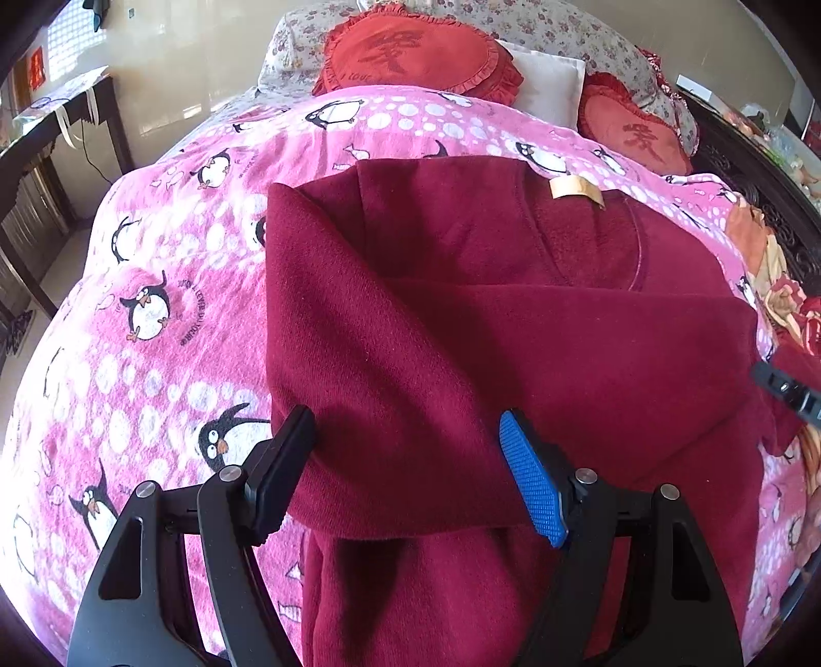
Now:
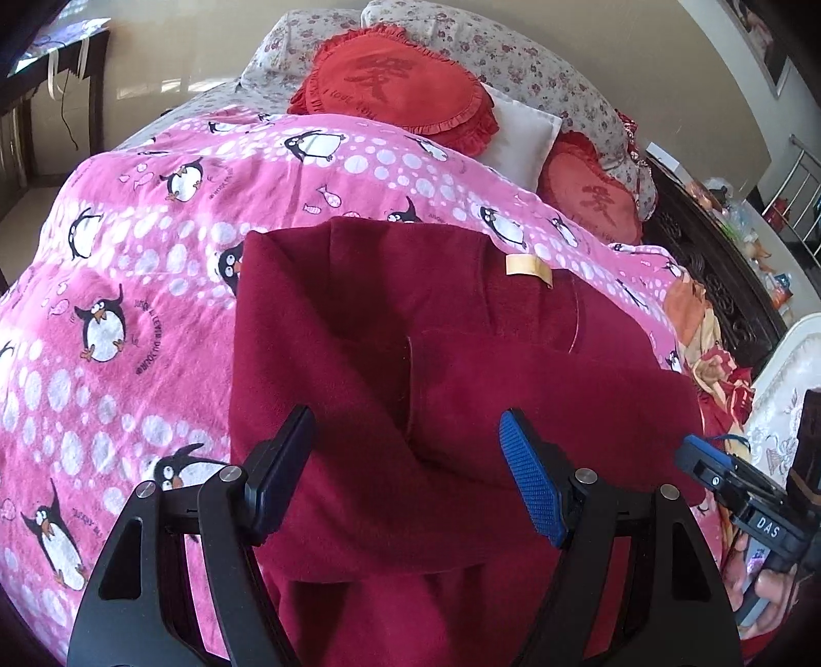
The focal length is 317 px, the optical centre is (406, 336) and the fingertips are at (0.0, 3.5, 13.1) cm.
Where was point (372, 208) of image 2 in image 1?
[402, 155]
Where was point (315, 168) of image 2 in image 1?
[339, 132]
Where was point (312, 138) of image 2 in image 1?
[331, 108]
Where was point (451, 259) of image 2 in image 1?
[490, 188]
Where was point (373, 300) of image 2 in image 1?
[413, 235]
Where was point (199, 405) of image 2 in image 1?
[244, 365]
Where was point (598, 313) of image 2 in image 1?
[659, 233]
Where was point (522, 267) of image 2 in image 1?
[568, 188]
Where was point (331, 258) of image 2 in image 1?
[363, 200]
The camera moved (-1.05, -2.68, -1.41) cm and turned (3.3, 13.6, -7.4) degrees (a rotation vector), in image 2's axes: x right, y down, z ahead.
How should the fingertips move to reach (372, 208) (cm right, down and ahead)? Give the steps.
Match in image 1: (402, 155)
Lens distortion: too large to triangulate
Depth by eye ≈ 22.2 cm
Right of the camera ≈ -2.5 cm
Down from the camera ≈ -9.5 cm
From the fingertips = (right, down, depth) − fingertips = (-2.5, -9.5, 22.2) − (0.0, 3.5, 13.1) = (-2.5, -13.0, 9.1) cm
Would the fingertips close on that exact spot? no
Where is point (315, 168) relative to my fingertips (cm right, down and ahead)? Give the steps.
Match in image 1: (339, 132)
Lens distortion: too large to triangulate
Depth by eye ≈ 21.9 cm
Right of the camera ≈ -7.2 cm
Down from the camera ≈ -13.3 cm
From the fingertips = (right, down, depth) − fingertips = (-7.2, -13.3, 21.9) − (0.0, 3.5, 13.1) = (-7.2, -16.8, 8.8) cm
Would the fingertips close on that exact spot? no
